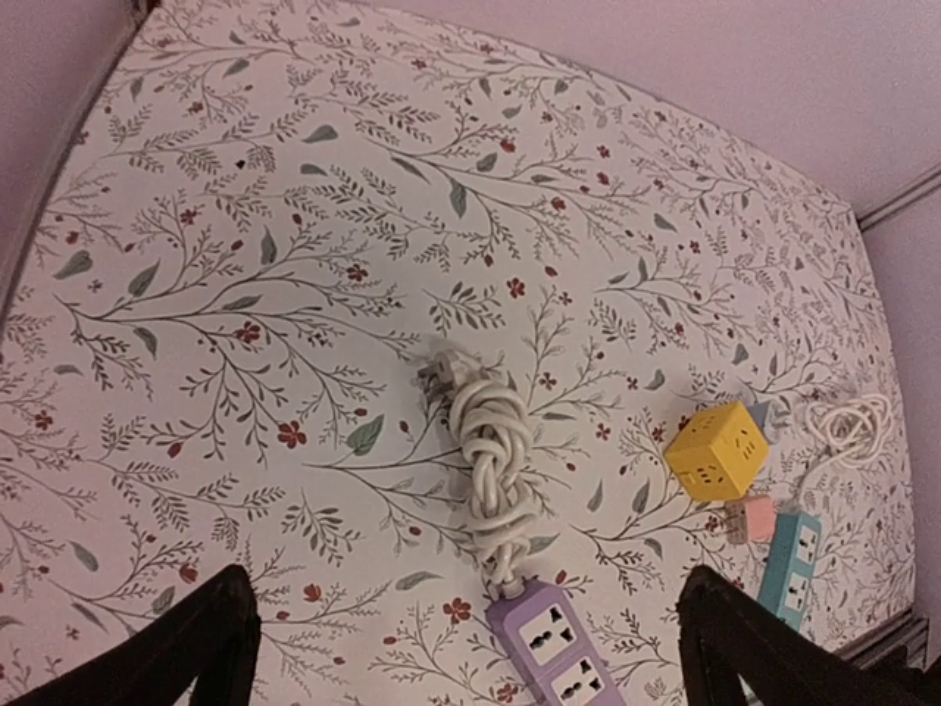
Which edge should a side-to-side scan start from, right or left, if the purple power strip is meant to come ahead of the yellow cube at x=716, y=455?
left
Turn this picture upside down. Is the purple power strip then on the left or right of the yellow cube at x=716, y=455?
right
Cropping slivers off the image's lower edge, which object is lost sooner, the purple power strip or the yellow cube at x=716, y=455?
the purple power strip
